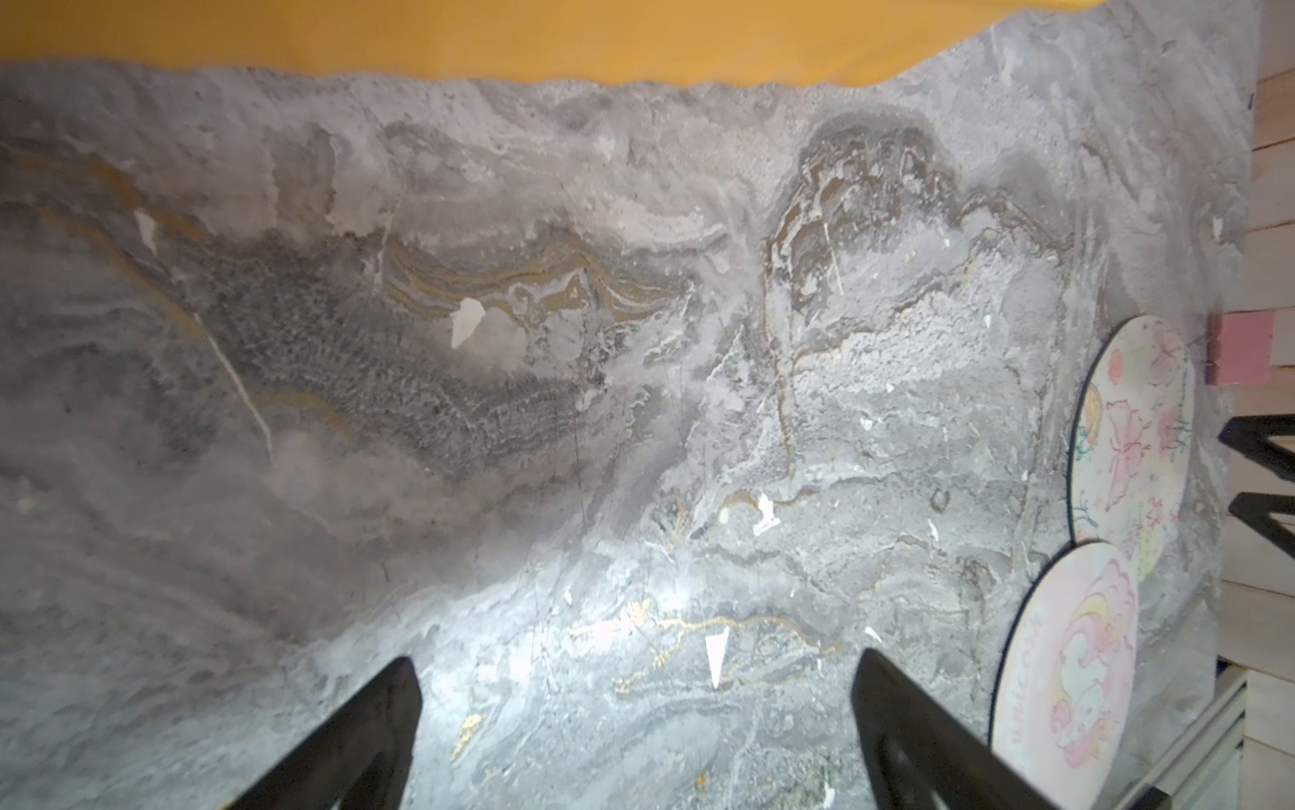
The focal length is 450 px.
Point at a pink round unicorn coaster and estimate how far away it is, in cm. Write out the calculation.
Location: (1130, 443)
Edge pixels: (1117, 545), (1149, 316)
Apparent size = √((1149 − 1117)² + (545 − 316)²) = 231 px
Actual size ≈ 13.8 cm
Distance = focal length × actual size ÷ apparent size = 450 × 13.8 ÷ 231 = 26.9 cm
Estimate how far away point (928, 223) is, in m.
0.19
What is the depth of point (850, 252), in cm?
17.2
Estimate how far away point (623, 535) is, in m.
0.14
